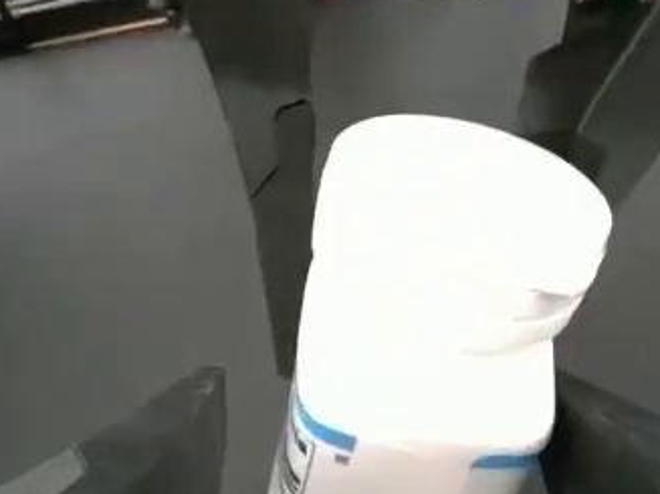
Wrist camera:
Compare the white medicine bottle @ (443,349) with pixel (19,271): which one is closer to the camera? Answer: white medicine bottle @ (443,349)
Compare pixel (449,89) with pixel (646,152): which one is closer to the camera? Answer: pixel (646,152)
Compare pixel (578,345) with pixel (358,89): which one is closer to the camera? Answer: pixel (578,345)
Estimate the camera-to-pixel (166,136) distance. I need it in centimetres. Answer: 32.8
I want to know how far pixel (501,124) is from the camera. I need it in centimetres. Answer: 28.9
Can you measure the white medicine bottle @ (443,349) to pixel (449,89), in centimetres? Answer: 24.6
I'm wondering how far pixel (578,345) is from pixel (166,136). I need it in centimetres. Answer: 21.7
